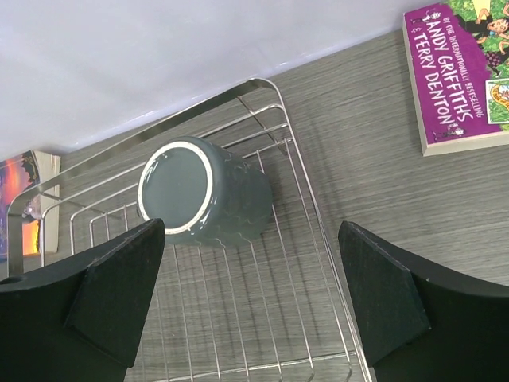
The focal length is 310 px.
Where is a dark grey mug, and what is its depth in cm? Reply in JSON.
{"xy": [211, 198], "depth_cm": 21.7}
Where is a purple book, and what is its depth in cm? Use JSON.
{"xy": [456, 40], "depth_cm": 25.5}
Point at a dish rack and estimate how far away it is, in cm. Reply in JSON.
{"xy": [258, 312], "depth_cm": 30.8}
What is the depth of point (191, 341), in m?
0.332
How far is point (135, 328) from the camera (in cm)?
11.5
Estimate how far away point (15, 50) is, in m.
0.277
